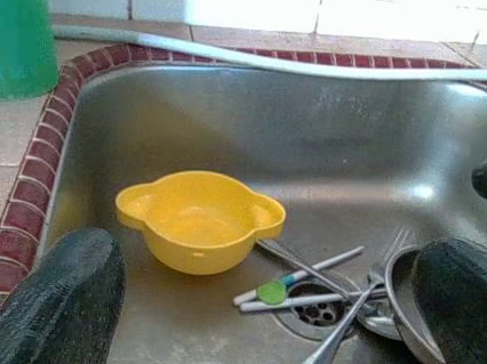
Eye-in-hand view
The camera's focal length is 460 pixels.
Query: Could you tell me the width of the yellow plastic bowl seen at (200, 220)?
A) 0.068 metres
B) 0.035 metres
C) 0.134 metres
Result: C) 0.134 metres
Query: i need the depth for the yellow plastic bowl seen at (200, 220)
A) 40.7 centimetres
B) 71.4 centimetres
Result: A) 40.7 centimetres
